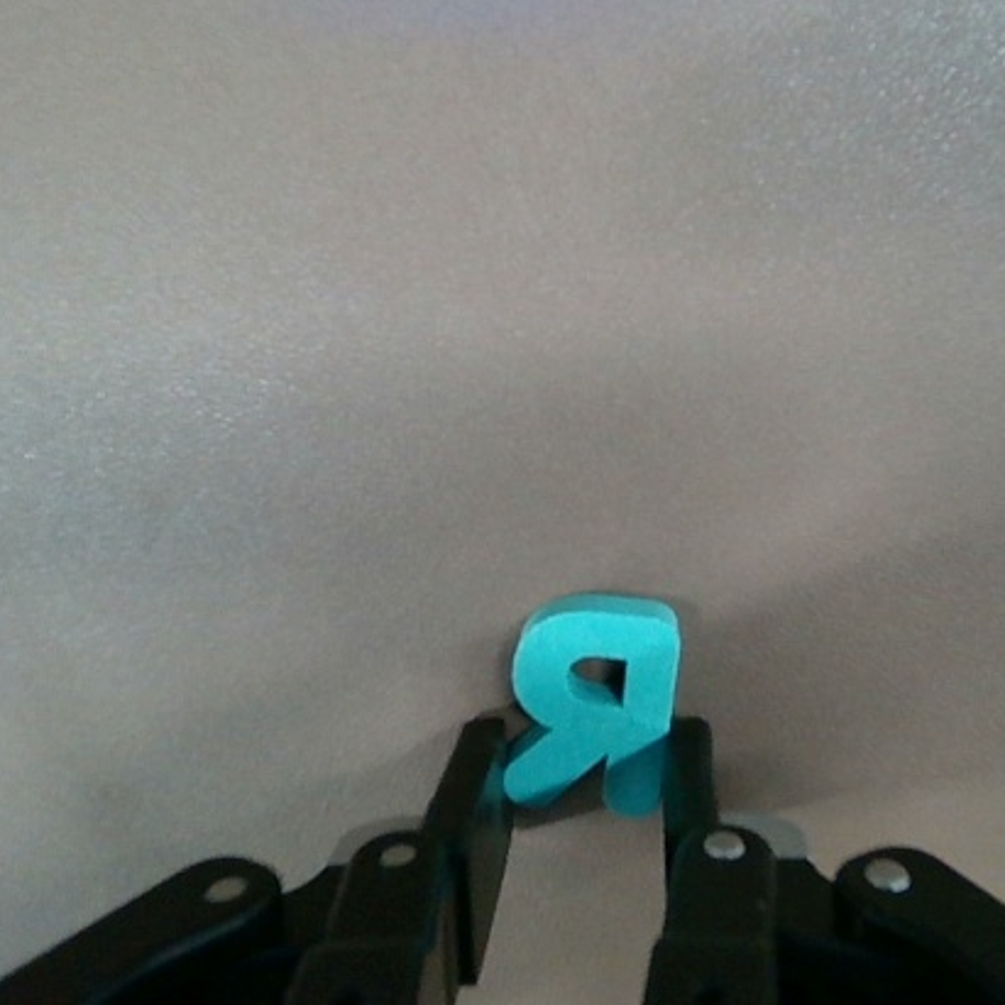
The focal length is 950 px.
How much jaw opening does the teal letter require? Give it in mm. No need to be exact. 24
